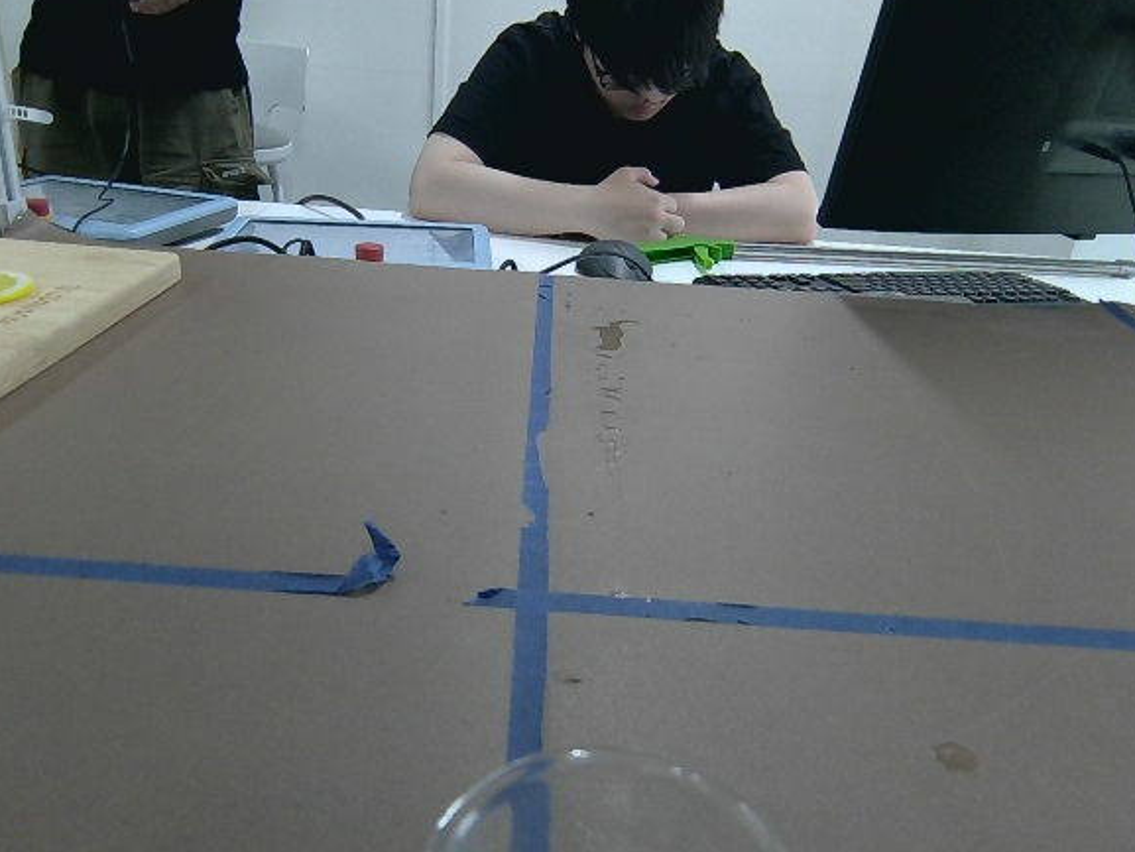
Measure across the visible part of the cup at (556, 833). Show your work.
True size ~ 7.9 cm
Edge pixels: (433, 833), (772, 833)
Size in pixels = 772 - 433 = 339 px
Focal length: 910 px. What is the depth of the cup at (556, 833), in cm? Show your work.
Distance from the camera = focal length * true size / size in pixels = 910 * 7.9 / 339 = 21.2 cm
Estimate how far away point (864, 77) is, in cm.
64.1
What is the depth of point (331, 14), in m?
2.313
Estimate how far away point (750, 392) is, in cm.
46.8
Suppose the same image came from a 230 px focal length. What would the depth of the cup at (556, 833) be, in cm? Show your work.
Distance from the camera = focal length * true size / size in pixels = 230 * 7.9 / 339 = 5.4 cm
